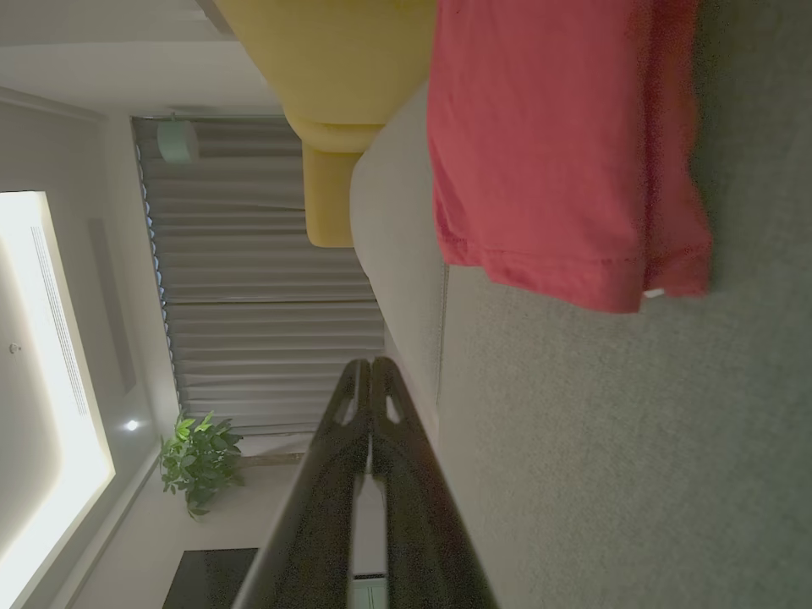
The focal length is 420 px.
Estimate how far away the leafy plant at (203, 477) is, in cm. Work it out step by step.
Actual span ≈ 75.2 cm
Opposite edges: (195, 420), (208, 510)
Span in pixels = √((208 − 195)² + (510 − 420)²) = 91 px
Depth = focal length × actual span / span in pixels = 420 × 75.2 / 91 = 347.1 cm
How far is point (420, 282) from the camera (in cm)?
65.0
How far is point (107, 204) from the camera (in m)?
3.336
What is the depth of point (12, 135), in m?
2.315
